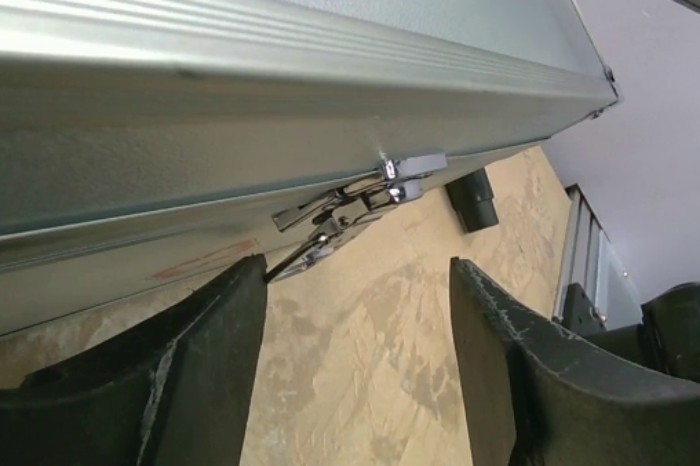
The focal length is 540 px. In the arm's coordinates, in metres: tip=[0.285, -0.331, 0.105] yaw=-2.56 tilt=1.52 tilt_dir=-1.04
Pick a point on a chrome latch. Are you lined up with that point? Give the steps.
Chrome latch: at (350, 210)
Going straight down, the gripper lands at: (173, 355)
Offset right in the picture: about -0.010 m, after correcting for the viewing angle (in raw pixels, the point is right of the landing spot)
Offset up in the picture: about 0.012 m
Picture right, in the arm's axes = (cos(yaw), sin(yaw)) = (cos(-2.56), sin(-2.56)) = (-0.836, -0.549)
Picture up, in the arm's axes = (-sin(yaw), cos(yaw)) = (0.549, -0.836)
Move = offset right * picture right + offset up * picture up = -0.010 * (-0.836, -0.549) + 0.012 * (0.549, -0.836) = (0.015, -0.005) m
New position = tip + move = (0.285, -0.331) + (0.015, -0.005) = (0.300, -0.336) m
Length of the move = sqrt(0.015^2 + (-0.005)^2) = 0.016 m
Lined up (within 0.02 m)? 0.016 < 0.02, so yes
